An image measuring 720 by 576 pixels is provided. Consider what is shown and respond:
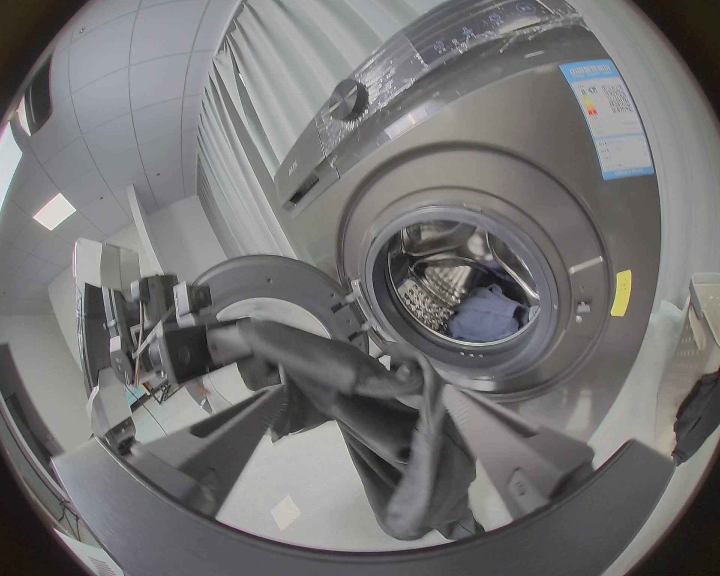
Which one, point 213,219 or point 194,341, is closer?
point 194,341

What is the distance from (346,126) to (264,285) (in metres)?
0.304

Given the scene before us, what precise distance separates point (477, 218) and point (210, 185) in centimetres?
343.6

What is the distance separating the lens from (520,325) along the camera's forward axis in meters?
0.369

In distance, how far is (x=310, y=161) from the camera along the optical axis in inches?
11.55

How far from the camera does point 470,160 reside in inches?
6.63

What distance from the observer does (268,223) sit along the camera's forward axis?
1.417m

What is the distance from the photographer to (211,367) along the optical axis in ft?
0.467

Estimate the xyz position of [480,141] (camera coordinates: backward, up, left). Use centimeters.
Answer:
(-14.7, 14.5, -11.9)

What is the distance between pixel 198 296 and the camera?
0.161 m

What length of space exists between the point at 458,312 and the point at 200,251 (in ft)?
14.723

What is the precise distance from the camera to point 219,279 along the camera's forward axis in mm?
322

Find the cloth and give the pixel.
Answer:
[404,442]

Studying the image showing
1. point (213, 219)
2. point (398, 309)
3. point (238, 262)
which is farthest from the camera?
point (213, 219)

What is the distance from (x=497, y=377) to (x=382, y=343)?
270 mm

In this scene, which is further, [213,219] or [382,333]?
[213,219]

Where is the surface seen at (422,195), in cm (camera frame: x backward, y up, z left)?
(-23.1, 11.8, -7.9)

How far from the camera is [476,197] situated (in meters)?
0.188
